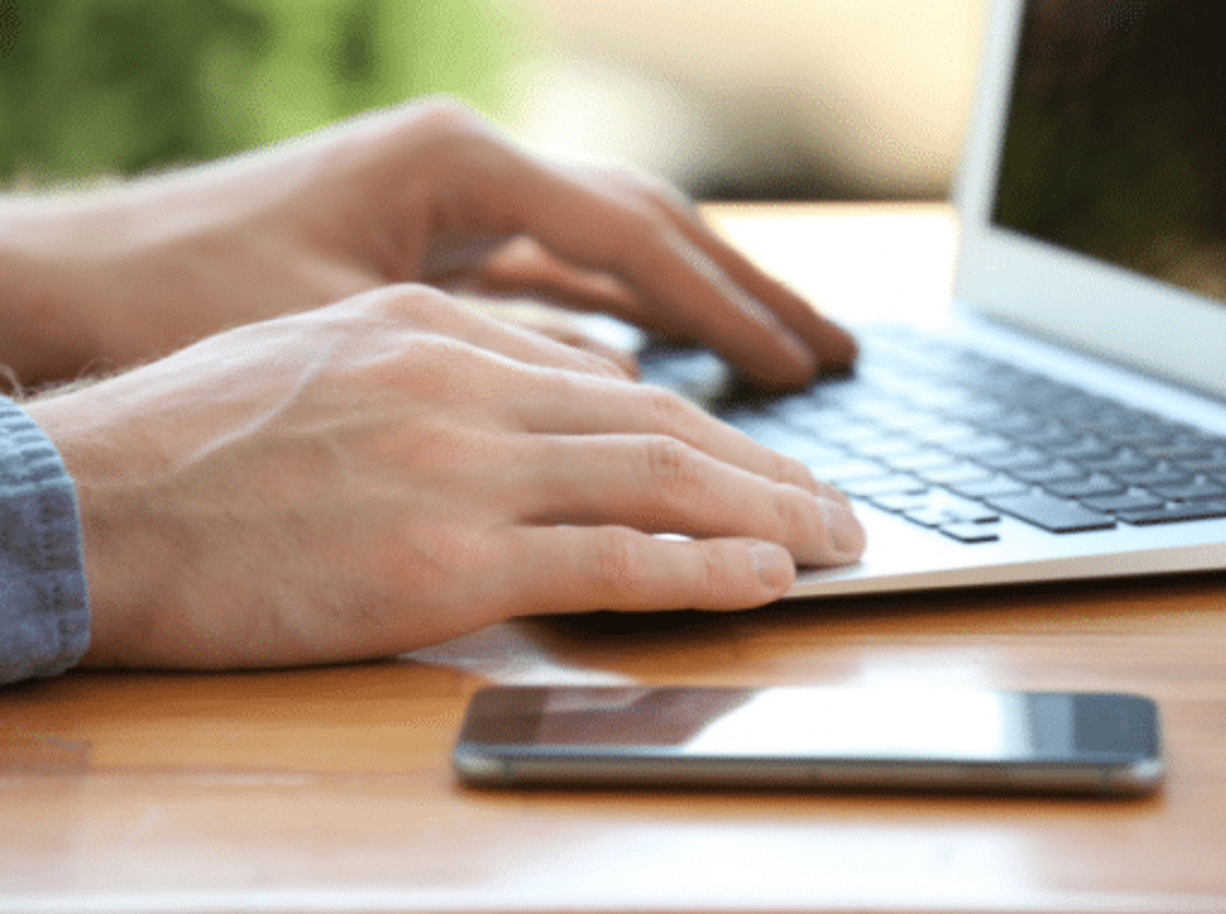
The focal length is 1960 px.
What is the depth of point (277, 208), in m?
0.62
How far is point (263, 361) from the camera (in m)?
0.45
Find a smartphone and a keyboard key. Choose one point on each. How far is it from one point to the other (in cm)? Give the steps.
Smartphone: at (813, 739), depth ≈ 36.6 cm
Keyboard key: at (1051, 513), depth ≈ 45.1 cm
Offset across the image ≈ 7.5 cm
Depth offset = 45.1 - 36.6 = 8.5 cm
Straight-line distance = sqrt(offset across the image^2 + depth offset^2) = sqrt(7.5^2 + 8.5^2) = 11.3 cm
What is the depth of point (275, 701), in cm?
40.1
